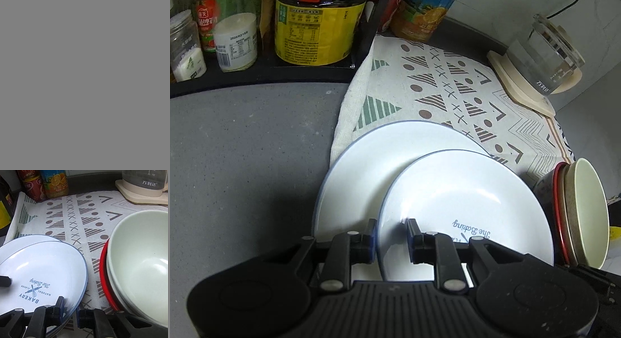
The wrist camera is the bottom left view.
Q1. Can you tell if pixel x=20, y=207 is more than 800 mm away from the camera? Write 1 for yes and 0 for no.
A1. 0

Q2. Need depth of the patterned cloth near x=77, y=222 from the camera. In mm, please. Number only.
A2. 332

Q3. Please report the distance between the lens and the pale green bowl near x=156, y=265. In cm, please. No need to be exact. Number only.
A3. 19

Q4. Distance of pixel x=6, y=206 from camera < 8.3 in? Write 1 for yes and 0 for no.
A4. 0

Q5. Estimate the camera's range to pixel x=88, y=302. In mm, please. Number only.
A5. 207

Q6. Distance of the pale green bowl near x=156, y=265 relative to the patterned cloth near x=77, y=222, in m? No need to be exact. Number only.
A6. 0.21

